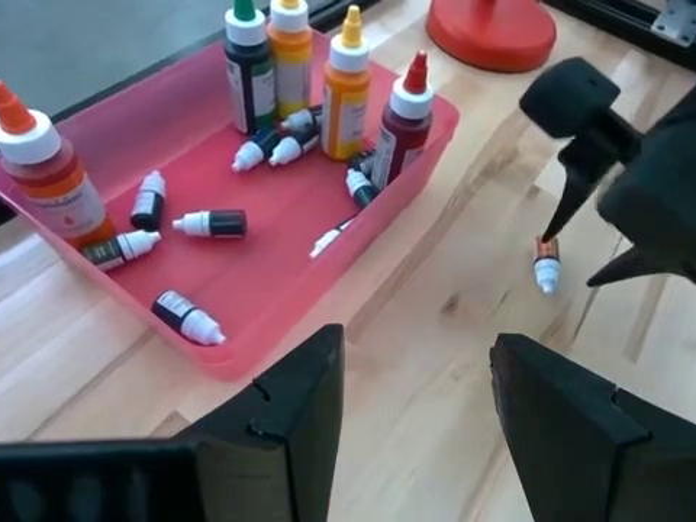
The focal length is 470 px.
**Which way to the white cap near (x=31, y=147) from the tool tip, left or right? Answer in a sentence.**
I'd say left.

**Along the approach direction, how far is the white cap near (x=31, y=147) past the fingertips? A rough figure will do. Tell me briefly.**
Roughly 15cm.

**Find how much the white cap near (x=31, y=147) is above or below the end effector axis, per the wrist camera. A rough figure will do. Tell me briefly.**
Looks like 3cm up.

